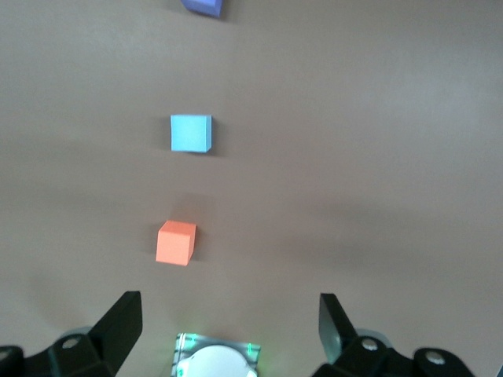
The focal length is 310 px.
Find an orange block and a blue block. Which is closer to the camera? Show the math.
Orange block: at (175, 237), depth ≈ 57.4 cm
Blue block: at (191, 129), depth ≈ 51.6 cm
Depths: 51.6 < 57.4
Closer to the camera: blue block
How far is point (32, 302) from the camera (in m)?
0.676
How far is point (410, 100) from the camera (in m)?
0.563
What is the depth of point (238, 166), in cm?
59.6
